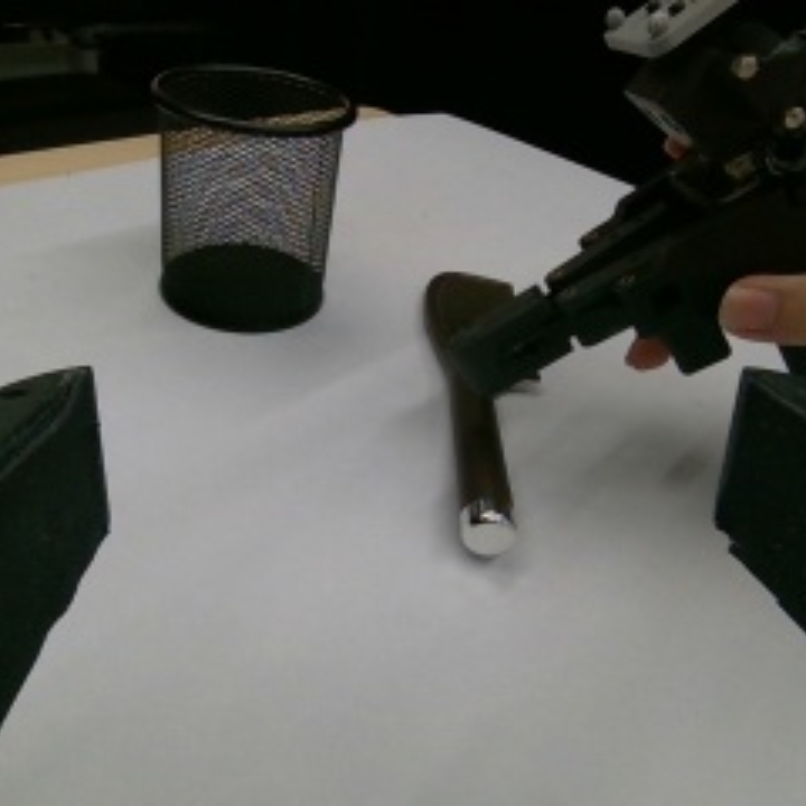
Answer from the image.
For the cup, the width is 0.08 meters.
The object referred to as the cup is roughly 0.13 meters long.
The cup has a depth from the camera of 0.33 meters.
